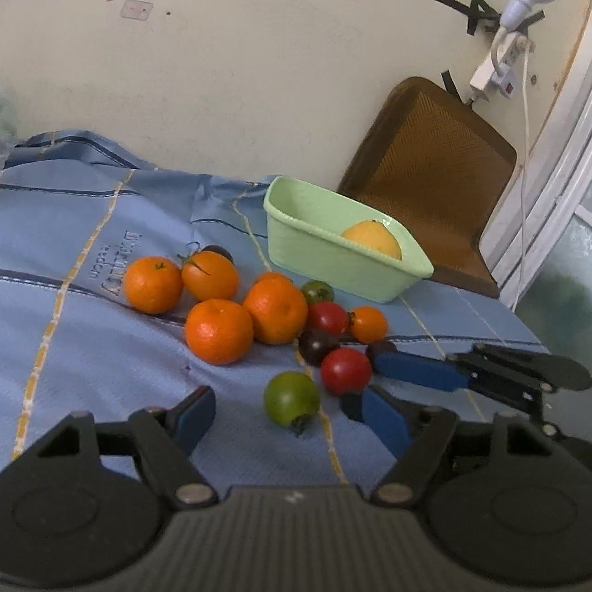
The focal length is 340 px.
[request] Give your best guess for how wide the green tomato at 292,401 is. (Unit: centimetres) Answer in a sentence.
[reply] The real-world width of the green tomato at 292,401 is close to 2.6cm.
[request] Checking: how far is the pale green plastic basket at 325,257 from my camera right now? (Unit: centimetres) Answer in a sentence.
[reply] The pale green plastic basket at 325,257 lies at roughly 29.1cm from the camera.
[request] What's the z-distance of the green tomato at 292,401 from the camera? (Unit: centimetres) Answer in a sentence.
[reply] The green tomato at 292,401 appears at a camera distance of 14.8cm.
